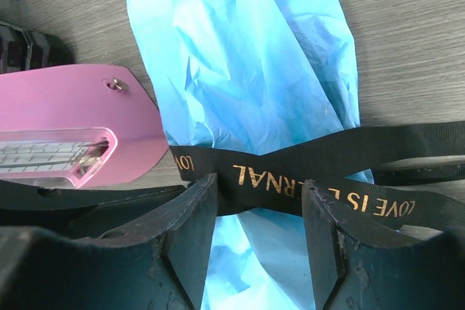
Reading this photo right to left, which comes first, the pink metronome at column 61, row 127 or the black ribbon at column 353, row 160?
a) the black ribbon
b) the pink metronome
a) the black ribbon
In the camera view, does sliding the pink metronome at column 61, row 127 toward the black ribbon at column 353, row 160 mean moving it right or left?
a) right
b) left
a) right
